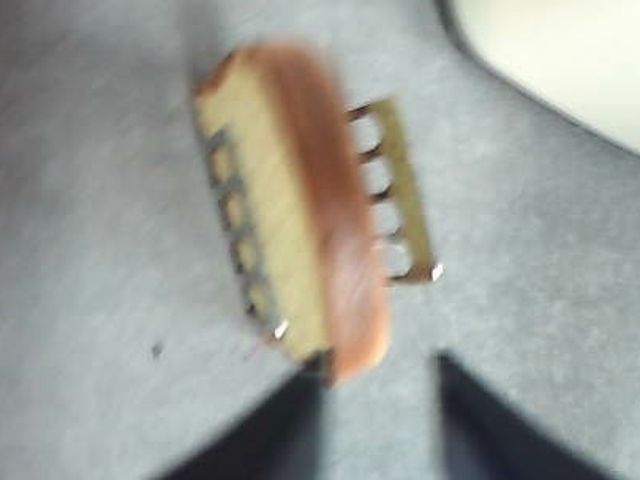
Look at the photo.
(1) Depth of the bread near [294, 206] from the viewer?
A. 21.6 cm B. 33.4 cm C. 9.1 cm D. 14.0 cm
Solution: A
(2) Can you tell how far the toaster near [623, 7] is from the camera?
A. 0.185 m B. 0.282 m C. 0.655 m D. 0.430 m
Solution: B
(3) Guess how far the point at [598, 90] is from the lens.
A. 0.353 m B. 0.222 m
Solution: A
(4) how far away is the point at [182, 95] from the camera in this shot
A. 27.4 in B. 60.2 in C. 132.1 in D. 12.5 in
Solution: D
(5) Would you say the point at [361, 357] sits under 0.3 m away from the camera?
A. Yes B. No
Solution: A
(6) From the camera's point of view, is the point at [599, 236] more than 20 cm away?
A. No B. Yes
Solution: B
